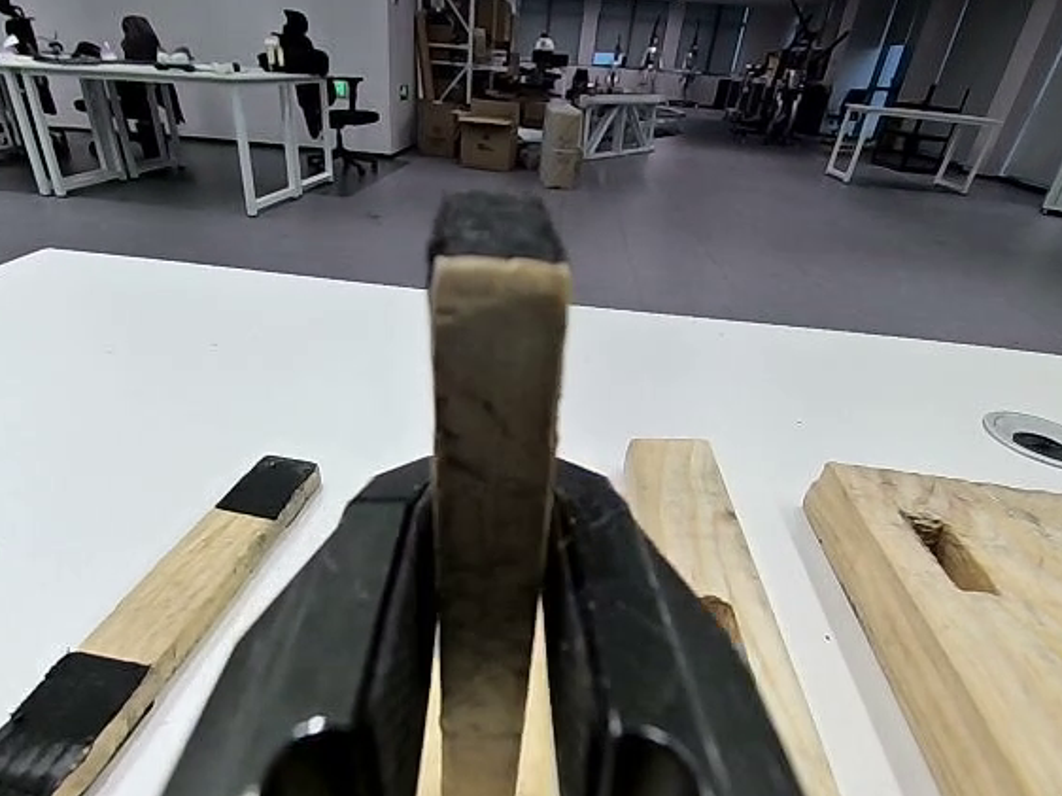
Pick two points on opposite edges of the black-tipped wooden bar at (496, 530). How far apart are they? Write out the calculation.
True span ≈ 1.3 cm
Endpoints: (435, 530), (548, 530)
Apparent span = 548 - 435 = 113 px
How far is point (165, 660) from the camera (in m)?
0.159
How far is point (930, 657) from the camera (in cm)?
16.4
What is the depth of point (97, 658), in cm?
15.5
